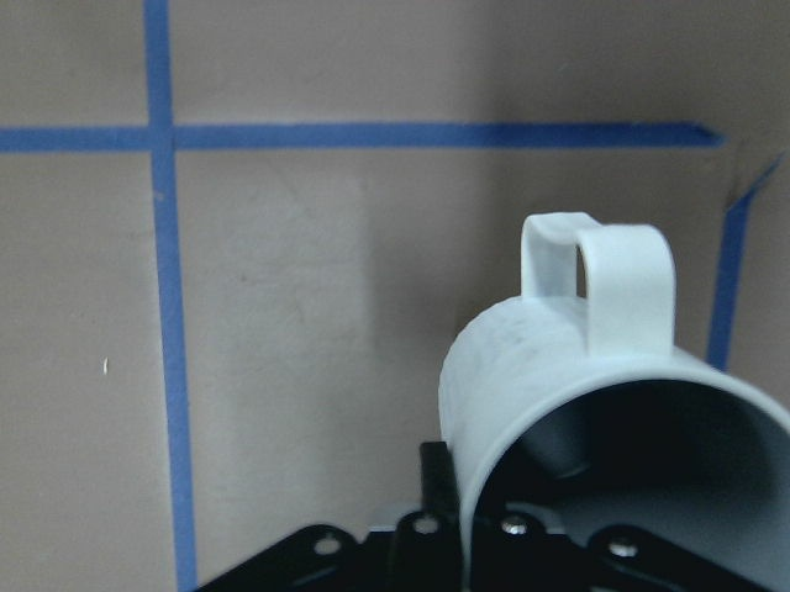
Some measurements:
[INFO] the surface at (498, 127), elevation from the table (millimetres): 0
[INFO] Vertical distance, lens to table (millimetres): 239
